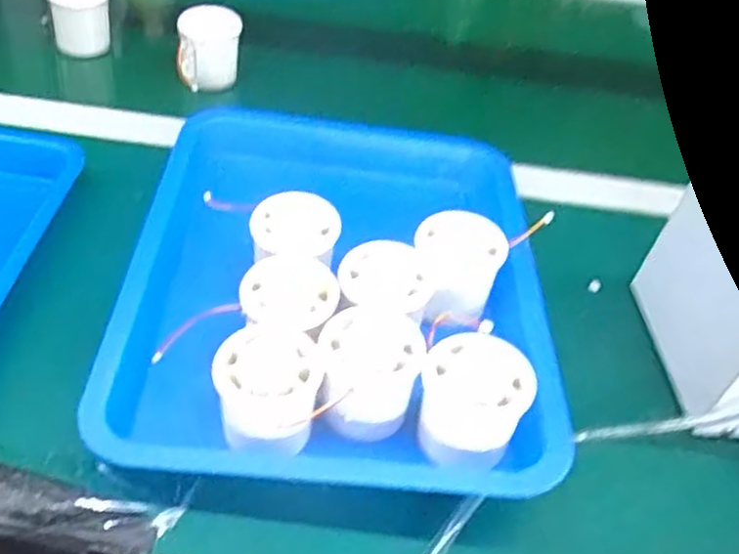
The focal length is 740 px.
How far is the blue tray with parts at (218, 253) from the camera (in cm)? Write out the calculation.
Opposite edges: (77, 414), (571, 414)
True span ≈ 33.1 cm
Span in pixels = 571 - 77 = 494 px
Distance = focal length × true span / span in pixels = 740 × 33.1 / 494 = 49.6 cm
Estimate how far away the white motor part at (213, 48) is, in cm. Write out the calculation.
Opposite edges: (209, 4), (209, 93)
True span ≈ 8.4 cm
Span in pixels = 93 - 4 = 89 px
Distance = focal length × true span / span in pixels = 740 × 8.4 / 89 = 69.8 cm
